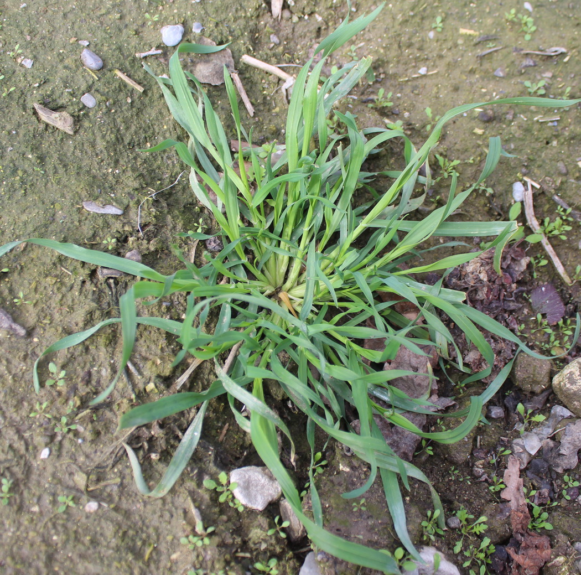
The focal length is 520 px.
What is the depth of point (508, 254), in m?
0.478
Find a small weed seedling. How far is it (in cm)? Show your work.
Position in the image: (468, 527)
Edges: (456, 553), (473, 516)
Apparent size = √((473 − 456)² + (553 − 516)²) = 41 px
Actual size ≈ 3.0 cm
Depth = focal length × actual size / apparent size = 520 × 3.0 / 41 = 38.0 cm
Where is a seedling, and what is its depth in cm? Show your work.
Position in the image: (224, 490)
Edges: (212, 479), (243, 509)
Apparent size = √((243 − 212)² + (509 − 479)²) = 43 px
Actual size ≈ 3.1 cm
Depth = focal length × actual size / apparent size = 520 × 3.1 / 43 = 37.5 cm
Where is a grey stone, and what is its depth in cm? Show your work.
Position in the image: (255, 487)
Edges: (230, 473), (278, 498)
Apparent size = √((278 − 230)² + (498 − 473)²) = 54 px
Actual size ≈ 3.9 cm
Depth = focal length × actual size / apparent size = 520 × 3.9 / 54 = 37.6 cm
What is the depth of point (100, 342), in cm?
38.7
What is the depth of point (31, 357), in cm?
37.4
